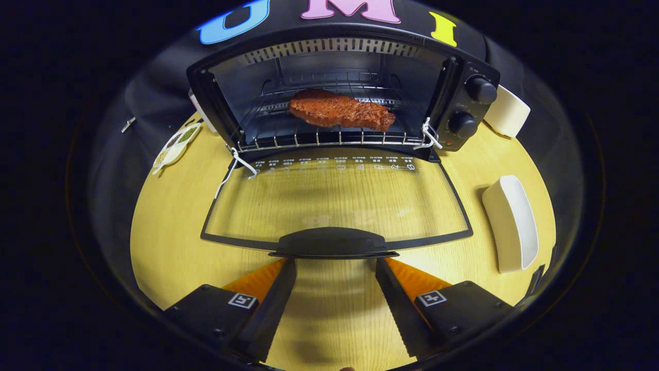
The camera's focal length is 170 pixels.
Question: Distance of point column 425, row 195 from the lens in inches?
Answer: 7.2 inches.

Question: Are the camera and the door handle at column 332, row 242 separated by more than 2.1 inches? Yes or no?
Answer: Yes.

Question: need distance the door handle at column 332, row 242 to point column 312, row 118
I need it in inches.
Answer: 5.0 inches.

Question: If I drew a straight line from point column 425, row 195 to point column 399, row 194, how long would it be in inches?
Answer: 1.4 inches.

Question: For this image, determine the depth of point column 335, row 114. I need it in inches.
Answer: 5.5 inches.

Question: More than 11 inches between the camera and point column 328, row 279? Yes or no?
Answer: No.

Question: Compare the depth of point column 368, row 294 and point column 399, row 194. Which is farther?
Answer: Point column 399, row 194.

